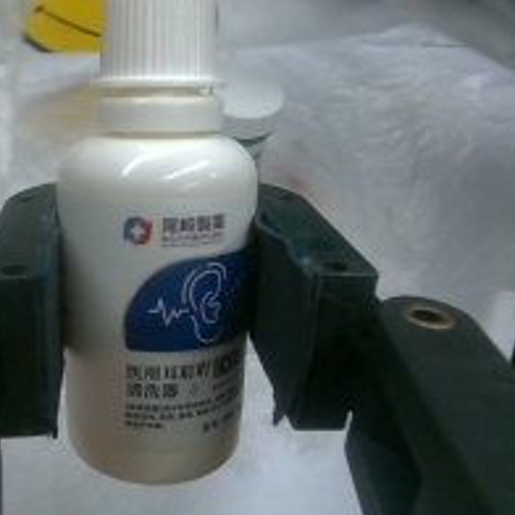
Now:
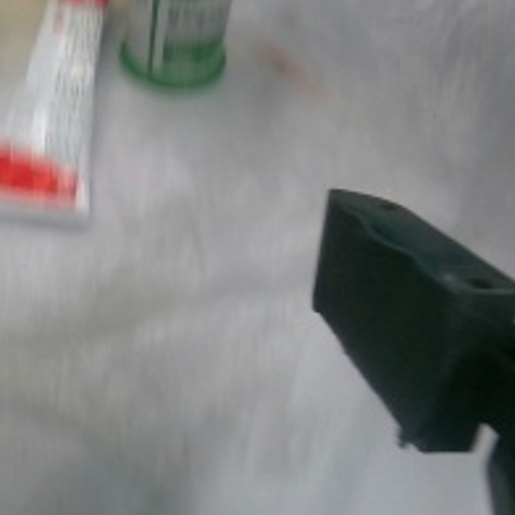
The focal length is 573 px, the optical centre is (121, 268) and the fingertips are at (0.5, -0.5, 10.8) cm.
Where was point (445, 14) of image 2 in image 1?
[410, 143]
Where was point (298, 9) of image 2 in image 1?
[305, 138]
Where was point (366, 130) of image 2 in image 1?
[356, 229]
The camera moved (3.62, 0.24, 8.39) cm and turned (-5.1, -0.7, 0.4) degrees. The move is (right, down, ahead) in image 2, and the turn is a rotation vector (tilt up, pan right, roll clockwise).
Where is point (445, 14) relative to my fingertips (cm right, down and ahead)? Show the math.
Same point in image 1: (410, 143)
Lens distortion: small
Without the rotation = (410, 143) rotated by (5.1, 0.7, -0.4) degrees = (425, 85)
Shift in y = 85 - 14 = 71 px
Pixels from centre = 85 - 268 = -183 px
Depth = (focal length * move down - pixels from centre * move ahead) / shift = (573 * 0.24 - (-183) * 8.39) / 71 = (137.52 - (-1535.37)) / 71 = 1672.89 / 71 = 23.6 cm
Right of the camera: about 13.5 cm
Down from the camera: about -10.7 cm
Offset = (right, down, depth) - fingertips = (13.5, -10.7, 23.6) - (0.5, -0.5, 10.8) = (13.0, -10.2, 12.8) cm
Between the fingers? no
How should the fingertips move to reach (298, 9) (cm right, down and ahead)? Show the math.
Same point in image 1: (305, 138)
Lens distortion: small
Without the rotation = (305, 138) rotated by (5.1, 0.7, -0.4) degrees = (316, 81)
Shift in y = 81 - 9 = 72 px
Pixels from centre = 81 - 268 = -187 px
Depth = (focal length * move down - pixels from centre * move ahead) / shift = (573 * 0.24 - (-187) * 8.39) / 72 = (137.52 - (-1568.93)) / 72 = 1706.45 / 72 = 23.7 cm
Right of the camera = (x - centre x) * depth / focal length = (298 - 121) * 23.7 / 573 = 7.3 cm
Down from the camera = (y - centre y) * depth / focal length = (9 - 268) * 23.7 / 573 = -10.7 cm
Offset = (right, down, depth) - fingertips = (7.3, -10.7, 23.7) - (0.5, -0.5, 10.8) = (6.8, -10.2, 12.9) cm
Between the fingers? no
